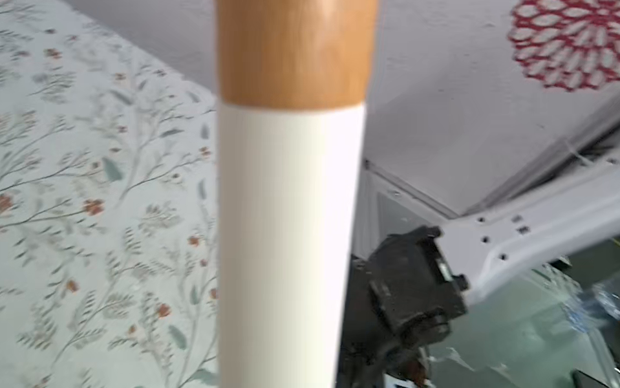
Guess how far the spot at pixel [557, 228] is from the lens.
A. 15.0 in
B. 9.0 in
A.
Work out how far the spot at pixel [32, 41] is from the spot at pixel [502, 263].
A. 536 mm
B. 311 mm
A.
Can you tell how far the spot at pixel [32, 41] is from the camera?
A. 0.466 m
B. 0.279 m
A.
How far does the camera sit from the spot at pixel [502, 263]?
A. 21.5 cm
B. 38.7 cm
B.
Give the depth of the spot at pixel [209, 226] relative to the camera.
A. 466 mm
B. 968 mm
A.
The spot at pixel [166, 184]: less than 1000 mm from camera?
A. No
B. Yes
B.
